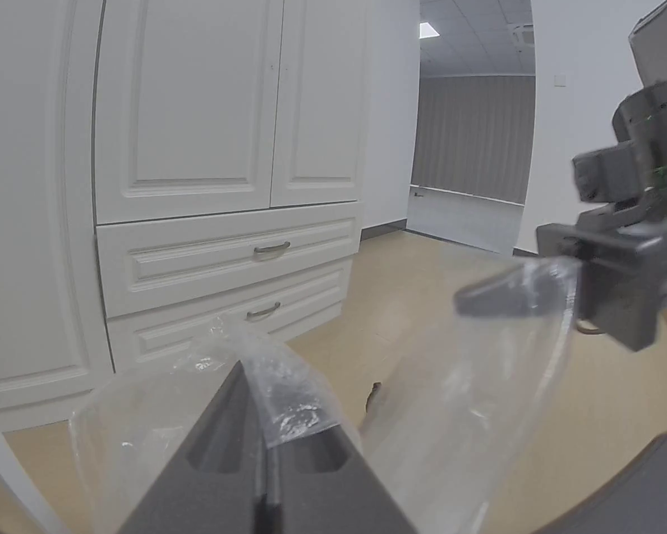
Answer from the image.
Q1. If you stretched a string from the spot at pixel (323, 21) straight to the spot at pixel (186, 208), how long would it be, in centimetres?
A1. ~61.6 cm

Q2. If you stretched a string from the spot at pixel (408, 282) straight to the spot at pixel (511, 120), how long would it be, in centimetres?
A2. ~565.5 cm

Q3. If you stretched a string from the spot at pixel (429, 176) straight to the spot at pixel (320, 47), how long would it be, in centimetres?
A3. ~539.6 cm

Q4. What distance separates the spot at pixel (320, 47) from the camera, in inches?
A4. ~25.0 in

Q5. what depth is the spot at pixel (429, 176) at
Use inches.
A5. ~218.0 in

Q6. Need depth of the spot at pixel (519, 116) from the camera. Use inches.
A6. ~198.4 in

